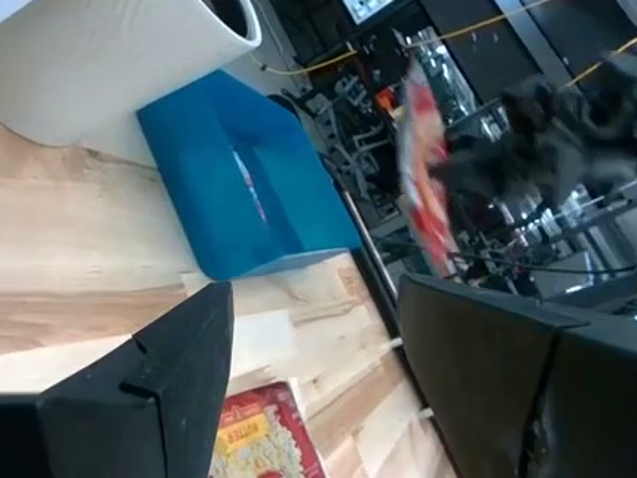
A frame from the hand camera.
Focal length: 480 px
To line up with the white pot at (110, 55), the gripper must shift left.
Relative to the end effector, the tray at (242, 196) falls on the left.
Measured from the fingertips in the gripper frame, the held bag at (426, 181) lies 146mm to the right, 76mm down and 361mm forward.
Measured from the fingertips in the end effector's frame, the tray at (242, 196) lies 29mm to the left, 52mm down and 237mm forward.
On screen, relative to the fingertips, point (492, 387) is lower.
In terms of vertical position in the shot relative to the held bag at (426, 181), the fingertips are further down.
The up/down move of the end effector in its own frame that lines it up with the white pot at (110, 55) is 49mm up.
